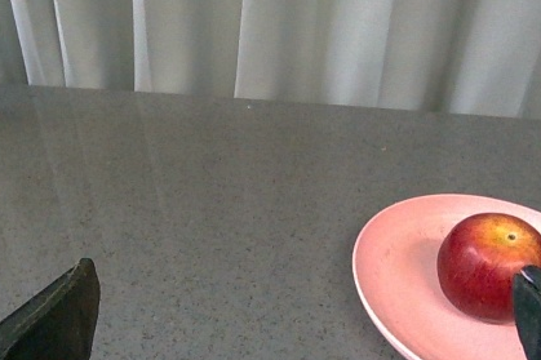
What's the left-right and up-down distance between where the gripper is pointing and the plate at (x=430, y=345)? Right by 0.122 m, down by 0.228 m.
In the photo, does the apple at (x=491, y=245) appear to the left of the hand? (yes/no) No.
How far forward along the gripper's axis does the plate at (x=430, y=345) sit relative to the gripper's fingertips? 0.185 m.
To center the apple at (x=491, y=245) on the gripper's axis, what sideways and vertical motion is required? Right by 0.161 m, down by 0.159 m.
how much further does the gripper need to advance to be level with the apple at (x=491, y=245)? 0.213 m.
